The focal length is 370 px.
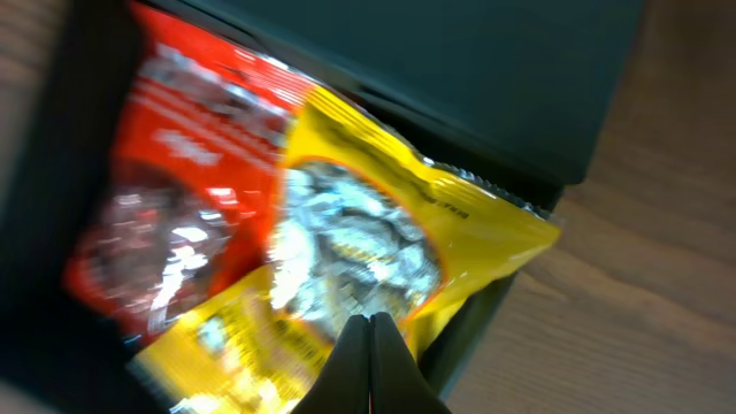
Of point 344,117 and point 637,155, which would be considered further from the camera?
point 637,155

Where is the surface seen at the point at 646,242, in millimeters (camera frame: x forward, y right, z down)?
(190, 145, 19)

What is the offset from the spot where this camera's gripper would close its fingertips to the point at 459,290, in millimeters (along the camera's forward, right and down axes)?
(36, 33, -5)

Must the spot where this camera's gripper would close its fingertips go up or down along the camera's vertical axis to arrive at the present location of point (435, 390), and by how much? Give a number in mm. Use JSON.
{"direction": "down", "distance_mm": 33}

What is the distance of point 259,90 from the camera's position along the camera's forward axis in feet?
0.563

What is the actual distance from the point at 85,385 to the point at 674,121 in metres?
0.310

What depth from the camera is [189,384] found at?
6.50 inches

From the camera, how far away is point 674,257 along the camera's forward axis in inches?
7.45

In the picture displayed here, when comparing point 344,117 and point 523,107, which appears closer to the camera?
point 523,107

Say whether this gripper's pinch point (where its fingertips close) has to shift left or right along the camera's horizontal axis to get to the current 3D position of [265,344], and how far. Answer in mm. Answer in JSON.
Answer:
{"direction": "left", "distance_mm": 42}

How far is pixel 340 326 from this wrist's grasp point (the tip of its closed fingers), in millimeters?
54

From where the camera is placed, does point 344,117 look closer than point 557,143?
No

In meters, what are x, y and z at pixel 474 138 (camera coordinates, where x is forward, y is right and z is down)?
(0.120, 0.035, -0.021)

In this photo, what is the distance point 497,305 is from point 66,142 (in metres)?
0.191

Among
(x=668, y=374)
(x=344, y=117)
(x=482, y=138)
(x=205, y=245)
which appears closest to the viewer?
(x=482, y=138)

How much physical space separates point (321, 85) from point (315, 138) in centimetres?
2.3

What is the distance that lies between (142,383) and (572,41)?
24.0cm

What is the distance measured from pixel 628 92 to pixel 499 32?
10.0 centimetres

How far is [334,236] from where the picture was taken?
142 millimetres

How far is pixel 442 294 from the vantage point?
132mm

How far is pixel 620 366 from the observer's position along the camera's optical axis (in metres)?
0.198

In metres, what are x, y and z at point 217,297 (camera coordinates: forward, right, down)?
(0.166, -0.066, 0.041)

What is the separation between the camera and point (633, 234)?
19.1cm

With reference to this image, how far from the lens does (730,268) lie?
186 mm

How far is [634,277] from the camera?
0.633 feet

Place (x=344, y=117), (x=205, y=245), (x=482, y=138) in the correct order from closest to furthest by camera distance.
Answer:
(x=482, y=138), (x=344, y=117), (x=205, y=245)

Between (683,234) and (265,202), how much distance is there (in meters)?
0.208
